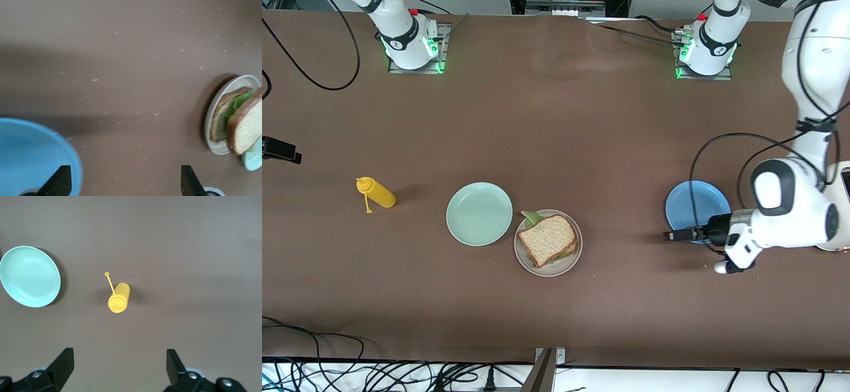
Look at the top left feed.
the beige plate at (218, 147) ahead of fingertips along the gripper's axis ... 28.6 cm
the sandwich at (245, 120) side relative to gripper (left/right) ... right
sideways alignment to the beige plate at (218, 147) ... 20.7 cm to the right
